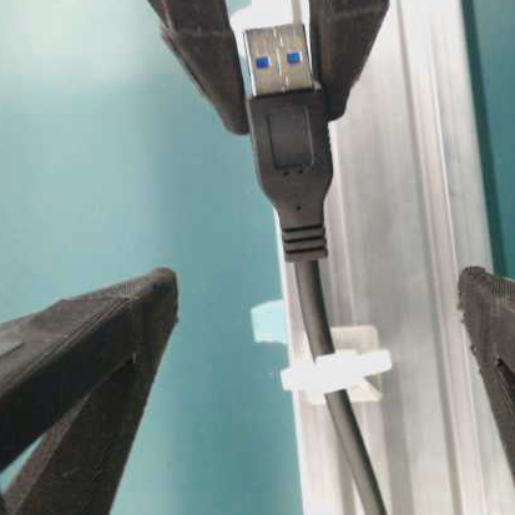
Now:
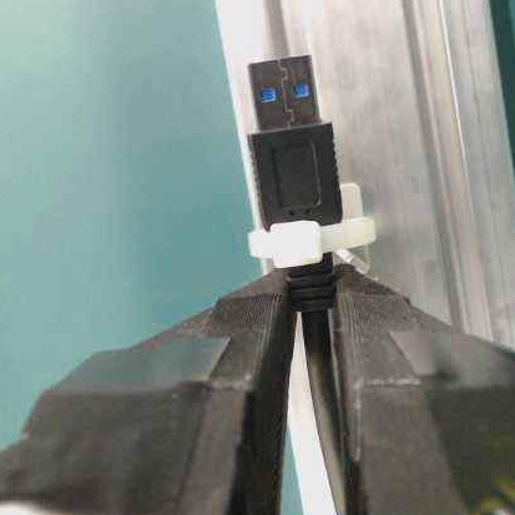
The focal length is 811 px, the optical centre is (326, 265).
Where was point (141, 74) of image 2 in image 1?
out of view
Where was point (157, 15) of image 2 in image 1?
out of view
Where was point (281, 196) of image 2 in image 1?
moved
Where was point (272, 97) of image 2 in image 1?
moved
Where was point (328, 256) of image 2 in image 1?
moved
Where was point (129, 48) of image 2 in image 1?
out of view
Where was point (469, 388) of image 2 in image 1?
on the gripper
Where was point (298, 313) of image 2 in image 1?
moved
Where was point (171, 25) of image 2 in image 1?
out of view
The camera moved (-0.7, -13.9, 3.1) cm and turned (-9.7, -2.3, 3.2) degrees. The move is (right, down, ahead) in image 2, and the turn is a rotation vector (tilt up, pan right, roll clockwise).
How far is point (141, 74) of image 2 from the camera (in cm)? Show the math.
In image 1: out of view, so can't triangulate
Estimated depth ≈ 20.9 cm
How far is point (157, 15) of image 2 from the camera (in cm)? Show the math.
In image 1: out of view, so can't triangulate
Estimated depth ≈ 20.8 cm
